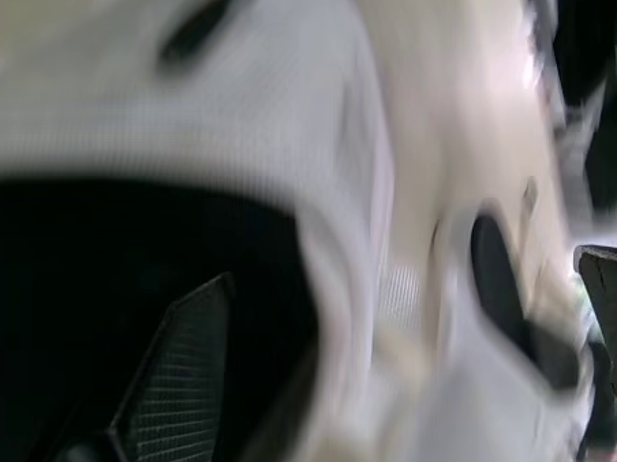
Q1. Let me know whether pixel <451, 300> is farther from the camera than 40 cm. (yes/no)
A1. no

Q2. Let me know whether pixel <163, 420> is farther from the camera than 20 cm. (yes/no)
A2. no

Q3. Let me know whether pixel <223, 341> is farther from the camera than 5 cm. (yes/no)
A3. yes

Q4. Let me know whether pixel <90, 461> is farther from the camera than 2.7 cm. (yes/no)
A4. yes

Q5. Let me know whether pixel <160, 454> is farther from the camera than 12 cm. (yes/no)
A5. no

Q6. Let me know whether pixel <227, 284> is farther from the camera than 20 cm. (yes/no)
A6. no

